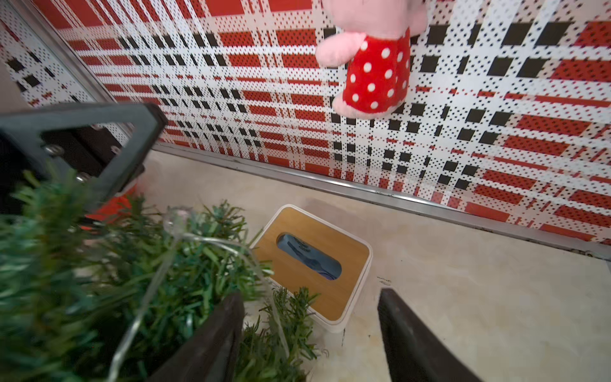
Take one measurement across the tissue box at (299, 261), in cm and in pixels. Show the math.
Physical size ≈ 18.1 cm
Opposite edges: (257, 239), (359, 292)
Size in pixels = sqrt((359 - 257)^2 + (292 - 239)^2) = 115 px
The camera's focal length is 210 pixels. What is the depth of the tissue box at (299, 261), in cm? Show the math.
Distance from the camera = focal length * physical size / size in pixels = 210 * 18.1 / 115 = 33.1 cm
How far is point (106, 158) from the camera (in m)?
0.155
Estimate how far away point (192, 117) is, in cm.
59.0
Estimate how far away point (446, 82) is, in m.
0.302
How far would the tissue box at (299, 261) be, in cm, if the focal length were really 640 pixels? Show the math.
Distance from the camera = focal length * physical size / size in pixels = 640 * 18.1 / 115 = 100.7 cm
